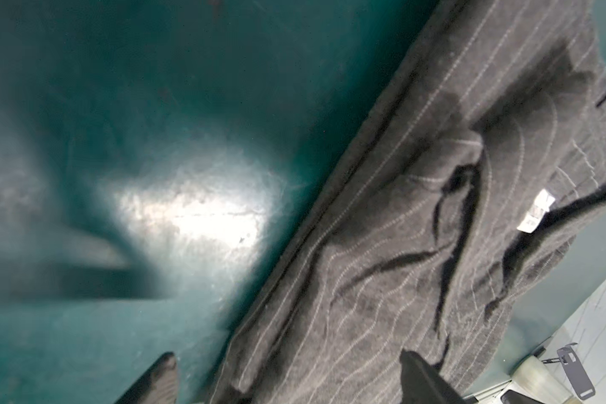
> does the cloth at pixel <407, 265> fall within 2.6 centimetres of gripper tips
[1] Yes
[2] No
2
